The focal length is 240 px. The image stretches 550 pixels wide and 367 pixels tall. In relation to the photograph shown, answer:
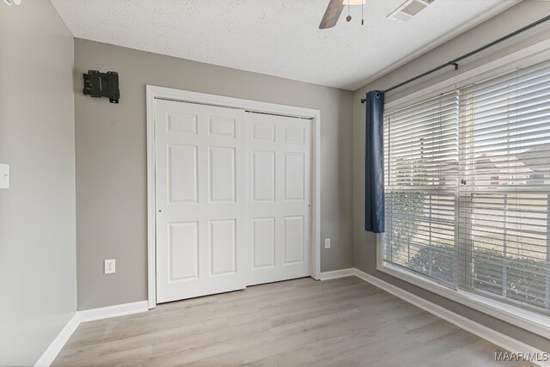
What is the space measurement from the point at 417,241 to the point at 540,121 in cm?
136

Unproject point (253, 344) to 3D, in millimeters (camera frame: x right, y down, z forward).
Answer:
(-164, 1204, 1828)

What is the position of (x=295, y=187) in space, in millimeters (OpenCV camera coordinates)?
(253, 54, 3059)

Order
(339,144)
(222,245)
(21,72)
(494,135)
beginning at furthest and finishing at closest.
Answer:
1. (339,144)
2. (222,245)
3. (494,135)
4. (21,72)

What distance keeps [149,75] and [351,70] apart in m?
2.11

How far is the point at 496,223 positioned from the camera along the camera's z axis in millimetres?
1860

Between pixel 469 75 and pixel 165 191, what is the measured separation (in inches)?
114

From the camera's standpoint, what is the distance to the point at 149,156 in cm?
233

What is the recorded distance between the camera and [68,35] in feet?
6.59

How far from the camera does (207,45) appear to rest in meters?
2.25

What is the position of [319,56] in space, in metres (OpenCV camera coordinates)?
(0.44, -1.26, 2.42)

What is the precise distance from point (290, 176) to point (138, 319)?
2.10 metres

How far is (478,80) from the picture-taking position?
1.96m

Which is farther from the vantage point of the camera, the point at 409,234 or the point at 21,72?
the point at 409,234

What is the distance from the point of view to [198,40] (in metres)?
2.18

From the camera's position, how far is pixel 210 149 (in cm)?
261

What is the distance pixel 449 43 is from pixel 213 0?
2008mm

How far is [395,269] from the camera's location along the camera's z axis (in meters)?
2.68

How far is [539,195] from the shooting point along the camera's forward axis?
1.64 m

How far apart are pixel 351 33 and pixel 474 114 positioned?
4.00 feet

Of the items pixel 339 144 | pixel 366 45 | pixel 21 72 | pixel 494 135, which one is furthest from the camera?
pixel 339 144

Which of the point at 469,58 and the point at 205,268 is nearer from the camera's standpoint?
the point at 469,58

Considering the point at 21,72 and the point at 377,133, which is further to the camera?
the point at 377,133
